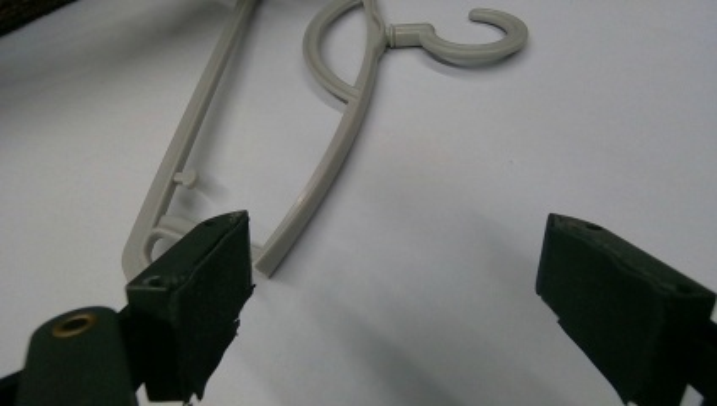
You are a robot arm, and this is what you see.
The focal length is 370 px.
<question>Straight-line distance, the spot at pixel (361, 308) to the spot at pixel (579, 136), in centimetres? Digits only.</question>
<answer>13.3</answer>
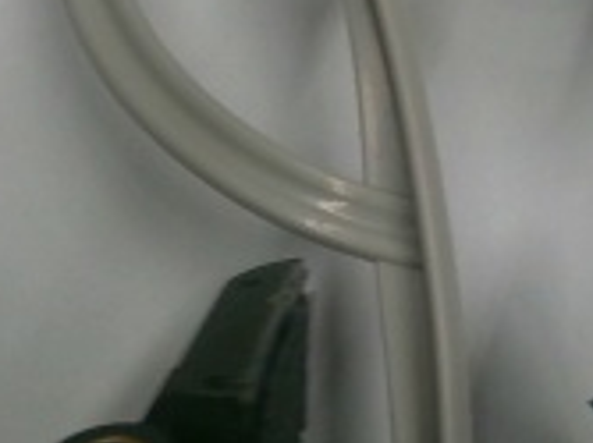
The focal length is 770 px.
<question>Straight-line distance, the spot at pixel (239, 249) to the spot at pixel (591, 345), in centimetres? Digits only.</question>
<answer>6.1</answer>
